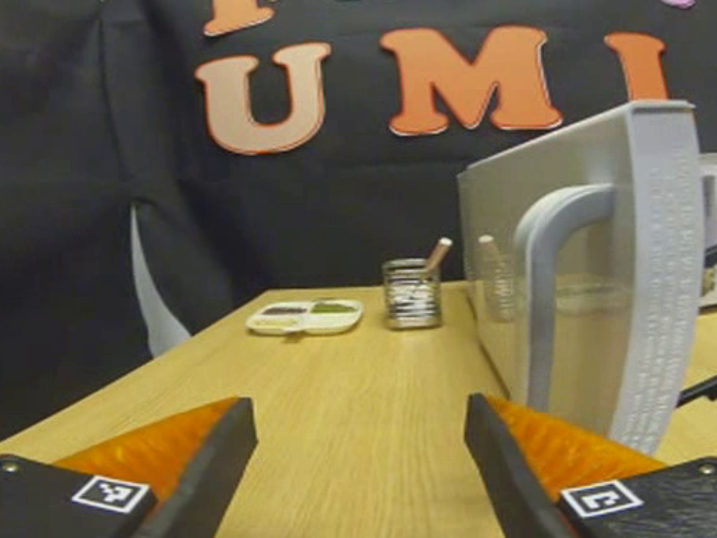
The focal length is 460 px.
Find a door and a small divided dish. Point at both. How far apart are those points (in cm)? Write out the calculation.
Door: at (638, 274), depth ≈ 13.8 cm
Small divided dish: at (306, 318), depth ≈ 65.5 cm
Offset in the image plane ≈ 21.1 cm
Depth offset = 65.5 − 13.8 = 51.7 cm
Distance = √(offset in the image plane² + depth offset²) = √(21.1² + 51.7²) = 55.8 cm
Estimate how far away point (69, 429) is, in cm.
29.6
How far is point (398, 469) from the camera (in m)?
0.261
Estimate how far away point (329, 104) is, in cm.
100.1
